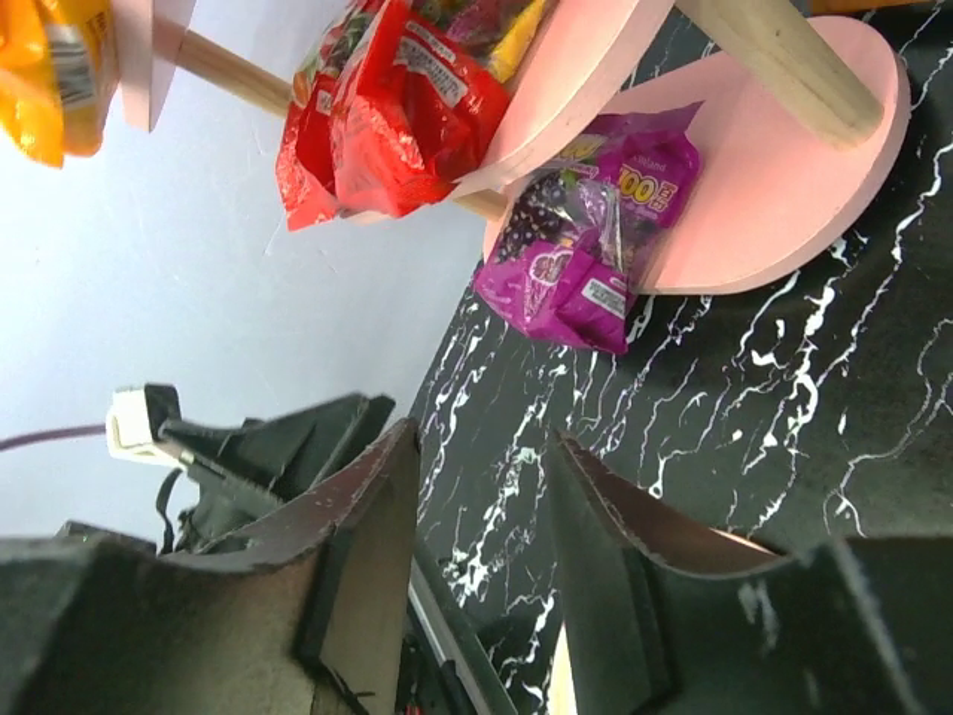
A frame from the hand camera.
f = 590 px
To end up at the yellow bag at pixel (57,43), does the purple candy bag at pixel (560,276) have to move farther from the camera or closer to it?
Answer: closer
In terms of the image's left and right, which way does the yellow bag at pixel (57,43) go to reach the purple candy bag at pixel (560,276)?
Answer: right
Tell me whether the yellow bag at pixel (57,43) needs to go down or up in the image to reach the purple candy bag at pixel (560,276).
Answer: down
